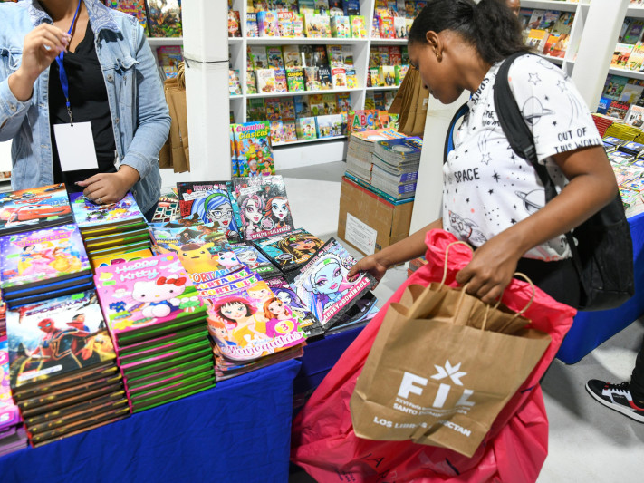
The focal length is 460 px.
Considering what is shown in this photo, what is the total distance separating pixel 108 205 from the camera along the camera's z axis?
1.38 m

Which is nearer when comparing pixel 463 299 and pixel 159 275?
pixel 463 299

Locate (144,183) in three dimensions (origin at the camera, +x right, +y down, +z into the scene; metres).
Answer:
(-0.64, -0.21, 1.66)

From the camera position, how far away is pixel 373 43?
514 centimetres

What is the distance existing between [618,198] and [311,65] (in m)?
4.35

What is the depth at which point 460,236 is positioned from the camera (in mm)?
1137

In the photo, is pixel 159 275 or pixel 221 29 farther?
pixel 221 29

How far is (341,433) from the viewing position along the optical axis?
1.31m

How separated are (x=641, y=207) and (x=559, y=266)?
5.72 ft

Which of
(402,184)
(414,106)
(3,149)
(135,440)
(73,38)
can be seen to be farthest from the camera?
(414,106)

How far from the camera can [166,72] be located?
4.18 m

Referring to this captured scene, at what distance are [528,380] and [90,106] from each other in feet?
4.95

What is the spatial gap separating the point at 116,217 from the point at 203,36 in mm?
1324

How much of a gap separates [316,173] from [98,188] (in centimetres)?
368

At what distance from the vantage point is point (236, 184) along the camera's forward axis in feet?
6.44

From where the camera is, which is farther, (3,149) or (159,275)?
(3,149)

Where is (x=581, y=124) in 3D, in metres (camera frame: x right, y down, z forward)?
(0.52, -0.23, 0.91)

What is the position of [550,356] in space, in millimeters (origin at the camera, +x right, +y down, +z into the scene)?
(509, 256, 1012)

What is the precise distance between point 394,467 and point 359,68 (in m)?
4.67

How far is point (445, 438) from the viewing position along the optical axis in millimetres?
1007

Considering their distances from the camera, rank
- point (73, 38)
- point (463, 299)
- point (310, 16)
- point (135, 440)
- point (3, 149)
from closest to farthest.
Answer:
point (463, 299) → point (135, 440) → point (73, 38) → point (3, 149) → point (310, 16)

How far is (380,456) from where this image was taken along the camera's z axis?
121 cm

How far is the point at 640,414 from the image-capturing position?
6.98ft
